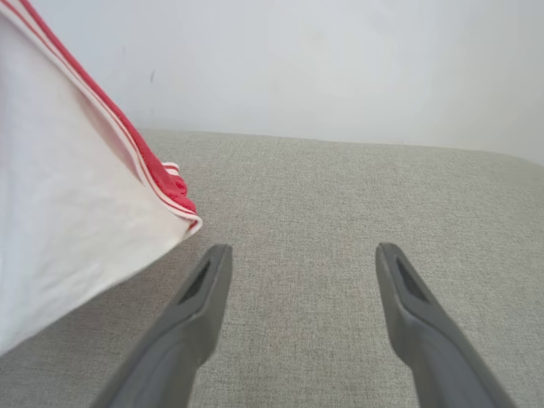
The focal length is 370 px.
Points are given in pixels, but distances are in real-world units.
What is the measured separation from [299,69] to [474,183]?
0.977 ft

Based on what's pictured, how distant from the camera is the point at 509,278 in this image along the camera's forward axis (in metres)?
0.243

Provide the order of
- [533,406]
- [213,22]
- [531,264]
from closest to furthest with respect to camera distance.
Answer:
[533,406] < [531,264] < [213,22]

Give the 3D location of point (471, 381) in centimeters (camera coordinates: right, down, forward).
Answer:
(3.6, 3.3, 6.1)

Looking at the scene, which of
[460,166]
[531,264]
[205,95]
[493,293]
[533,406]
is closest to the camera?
[533,406]

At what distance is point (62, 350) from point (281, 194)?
0.184 meters

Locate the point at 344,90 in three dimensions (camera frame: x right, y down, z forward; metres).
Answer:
(0.108, -0.168, 0.533)

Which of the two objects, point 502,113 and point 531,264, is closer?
point 531,264

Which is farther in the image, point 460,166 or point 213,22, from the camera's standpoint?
point 213,22

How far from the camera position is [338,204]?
0.302 metres

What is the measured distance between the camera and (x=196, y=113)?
58.0 cm

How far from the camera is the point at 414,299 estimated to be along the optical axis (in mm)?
82

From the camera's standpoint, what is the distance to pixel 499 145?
55.9 centimetres

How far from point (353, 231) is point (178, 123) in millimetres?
409

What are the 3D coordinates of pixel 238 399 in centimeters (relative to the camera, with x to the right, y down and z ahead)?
(-1.7, 9.9, 18.4)

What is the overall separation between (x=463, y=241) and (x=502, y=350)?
9.3cm

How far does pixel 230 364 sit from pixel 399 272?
5.39 inches

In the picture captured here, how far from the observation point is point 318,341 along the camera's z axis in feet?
0.673

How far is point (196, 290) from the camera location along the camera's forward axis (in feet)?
0.294

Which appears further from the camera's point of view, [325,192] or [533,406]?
[325,192]

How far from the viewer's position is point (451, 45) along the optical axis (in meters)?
0.479

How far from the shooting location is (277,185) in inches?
12.70

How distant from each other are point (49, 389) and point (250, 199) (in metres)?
0.178
